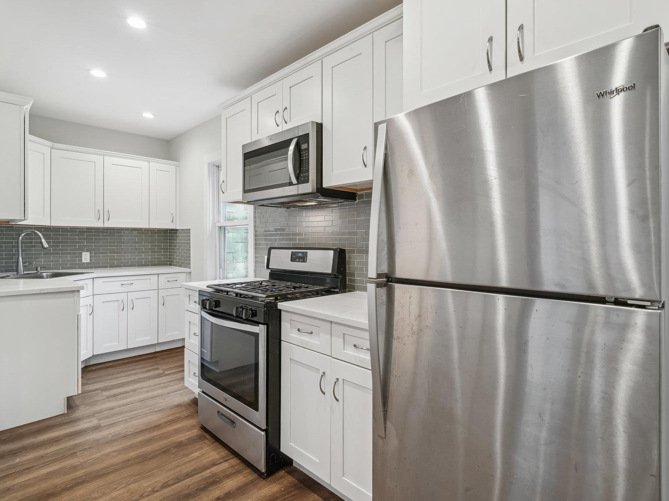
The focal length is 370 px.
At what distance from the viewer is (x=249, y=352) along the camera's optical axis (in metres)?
2.07

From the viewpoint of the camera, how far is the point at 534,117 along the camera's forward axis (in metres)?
0.93

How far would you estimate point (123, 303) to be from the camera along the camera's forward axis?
12.7ft

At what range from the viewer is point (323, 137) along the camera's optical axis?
2.25m

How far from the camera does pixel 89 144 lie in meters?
4.23

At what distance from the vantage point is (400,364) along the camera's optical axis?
122 centimetres

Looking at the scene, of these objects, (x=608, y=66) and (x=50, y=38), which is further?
(x=50, y=38)

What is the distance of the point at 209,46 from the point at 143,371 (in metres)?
3.02

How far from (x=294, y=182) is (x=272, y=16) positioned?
39.6 inches

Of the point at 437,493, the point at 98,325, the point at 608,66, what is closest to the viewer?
the point at 608,66

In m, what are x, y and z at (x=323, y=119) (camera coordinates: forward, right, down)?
(2.25, -0.07, -0.81)

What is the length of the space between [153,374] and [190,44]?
9.63 ft

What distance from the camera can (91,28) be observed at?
2325 millimetres

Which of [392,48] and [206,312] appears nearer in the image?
[392,48]

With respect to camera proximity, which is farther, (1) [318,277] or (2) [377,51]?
(1) [318,277]

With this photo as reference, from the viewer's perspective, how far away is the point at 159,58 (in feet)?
8.88

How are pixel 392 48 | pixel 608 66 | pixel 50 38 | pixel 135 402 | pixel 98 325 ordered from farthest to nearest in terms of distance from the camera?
1. pixel 98 325
2. pixel 135 402
3. pixel 50 38
4. pixel 392 48
5. pixel 608 66

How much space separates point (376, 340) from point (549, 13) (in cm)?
118

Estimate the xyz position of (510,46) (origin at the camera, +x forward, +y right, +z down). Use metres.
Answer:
(1.26, 0.60, -0.70)

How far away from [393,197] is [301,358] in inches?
41.6

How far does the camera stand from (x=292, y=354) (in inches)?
77.1

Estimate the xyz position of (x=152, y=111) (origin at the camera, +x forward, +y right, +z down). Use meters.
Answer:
(3.80, -1.91, -1.46)

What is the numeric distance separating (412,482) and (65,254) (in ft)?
14.6
